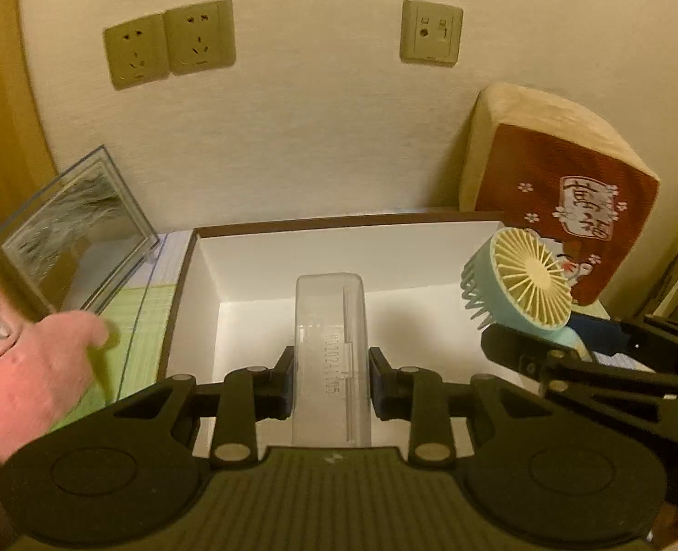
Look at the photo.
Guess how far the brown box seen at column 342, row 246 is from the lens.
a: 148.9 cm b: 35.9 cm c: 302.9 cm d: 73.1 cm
b: 35.9 cm
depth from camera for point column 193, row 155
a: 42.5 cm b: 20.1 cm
a: 42.5 cm
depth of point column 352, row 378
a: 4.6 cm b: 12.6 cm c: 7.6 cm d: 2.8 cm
b: 12.6 cm
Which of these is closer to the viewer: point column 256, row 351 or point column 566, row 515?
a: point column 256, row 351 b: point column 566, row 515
b: point column 566, row 515
